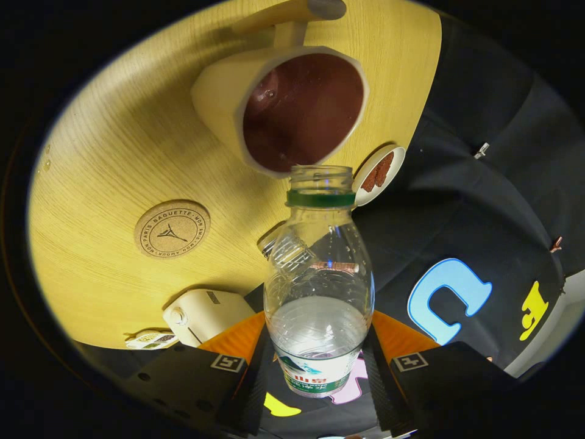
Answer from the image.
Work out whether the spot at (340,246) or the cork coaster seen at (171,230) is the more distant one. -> cork coaster seen at (171,230)
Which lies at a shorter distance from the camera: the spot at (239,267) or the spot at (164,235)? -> spot at (164,235)
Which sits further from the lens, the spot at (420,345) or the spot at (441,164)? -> spot at (441,164)
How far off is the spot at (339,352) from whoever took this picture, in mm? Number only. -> 83
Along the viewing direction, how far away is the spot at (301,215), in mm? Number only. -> 91
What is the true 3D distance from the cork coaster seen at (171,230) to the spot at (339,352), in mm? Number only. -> 227
